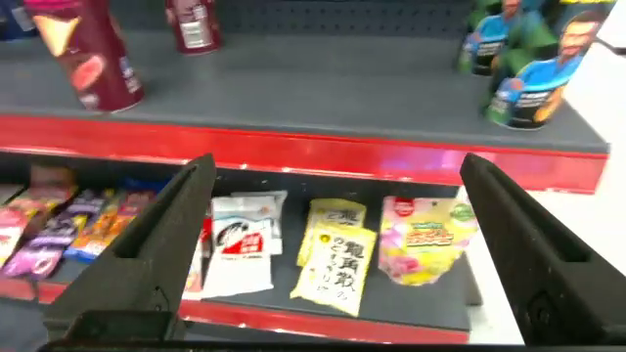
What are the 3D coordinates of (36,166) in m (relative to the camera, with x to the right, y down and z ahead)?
(-0.771, -0.025, 0.903)

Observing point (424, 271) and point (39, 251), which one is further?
point (39, 251)

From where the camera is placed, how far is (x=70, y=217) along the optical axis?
0.795 metres

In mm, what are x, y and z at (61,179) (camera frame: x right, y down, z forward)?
(-690, 11, 886)

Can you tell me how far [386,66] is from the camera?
454 mm

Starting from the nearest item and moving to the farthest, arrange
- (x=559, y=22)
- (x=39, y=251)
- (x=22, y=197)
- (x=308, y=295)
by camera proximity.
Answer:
1. (x=559, y=22)
2. (x=308, y=295)
3. (x=39, y=251)
4. (x=22, y=197)

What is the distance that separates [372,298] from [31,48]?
78.1 centimetres

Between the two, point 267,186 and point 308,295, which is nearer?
point 308,295

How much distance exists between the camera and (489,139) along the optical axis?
1.029 feet

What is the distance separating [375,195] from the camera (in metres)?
0.797

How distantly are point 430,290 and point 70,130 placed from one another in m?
0.664

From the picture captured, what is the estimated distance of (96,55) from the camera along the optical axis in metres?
0.319

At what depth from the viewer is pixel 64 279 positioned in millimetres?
685

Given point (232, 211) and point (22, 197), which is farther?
point (22, 197)

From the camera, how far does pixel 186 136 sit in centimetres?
34.1

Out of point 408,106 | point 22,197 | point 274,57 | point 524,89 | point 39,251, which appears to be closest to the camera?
point 524,89

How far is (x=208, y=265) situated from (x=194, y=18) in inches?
18.51

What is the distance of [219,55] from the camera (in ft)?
1.630

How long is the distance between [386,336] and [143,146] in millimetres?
544

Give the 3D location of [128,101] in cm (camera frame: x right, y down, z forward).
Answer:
(-20.7, -8.3, 36.3)

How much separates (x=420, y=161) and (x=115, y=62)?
1.078 feet

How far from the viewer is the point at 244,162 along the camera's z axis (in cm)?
34.2

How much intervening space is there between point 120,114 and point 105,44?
0.238 ft
